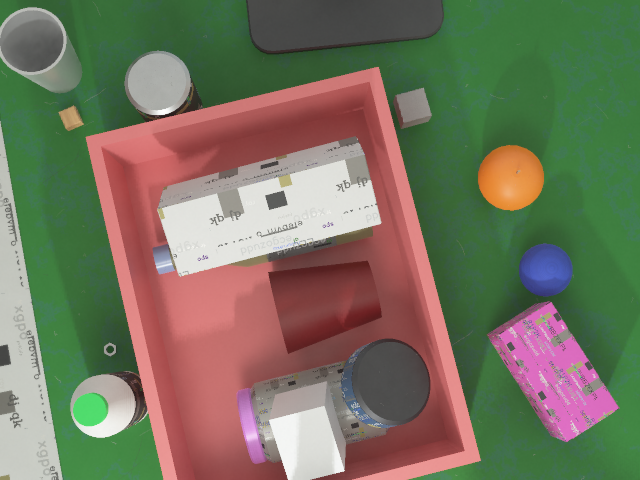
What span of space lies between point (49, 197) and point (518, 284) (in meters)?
0.53

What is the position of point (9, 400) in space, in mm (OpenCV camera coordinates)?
(-592, 306, 1874)

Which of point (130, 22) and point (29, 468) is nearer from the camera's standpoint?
point (130, 22)

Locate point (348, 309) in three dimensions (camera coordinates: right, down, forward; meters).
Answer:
(0.029, 0.071, 1.001)

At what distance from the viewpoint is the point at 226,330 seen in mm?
1073

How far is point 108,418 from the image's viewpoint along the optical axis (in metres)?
0.92

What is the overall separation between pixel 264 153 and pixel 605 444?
490 mm

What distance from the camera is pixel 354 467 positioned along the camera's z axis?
1023 millimetres

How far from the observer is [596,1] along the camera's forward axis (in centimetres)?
111.8

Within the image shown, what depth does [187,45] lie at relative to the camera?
1108 mm

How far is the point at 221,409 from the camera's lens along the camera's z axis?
3.492 ft

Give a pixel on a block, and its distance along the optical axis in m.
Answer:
(308, 432), 0.926 m

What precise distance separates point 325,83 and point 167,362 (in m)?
0.34

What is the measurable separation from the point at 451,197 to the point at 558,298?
0.531 feet

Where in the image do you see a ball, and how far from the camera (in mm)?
[545, 270], 1030 mm

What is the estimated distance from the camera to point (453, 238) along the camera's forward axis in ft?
3.57

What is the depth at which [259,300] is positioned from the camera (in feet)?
3.53

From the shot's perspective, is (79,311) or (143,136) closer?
(143,136)

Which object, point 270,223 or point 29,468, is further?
point 29,468
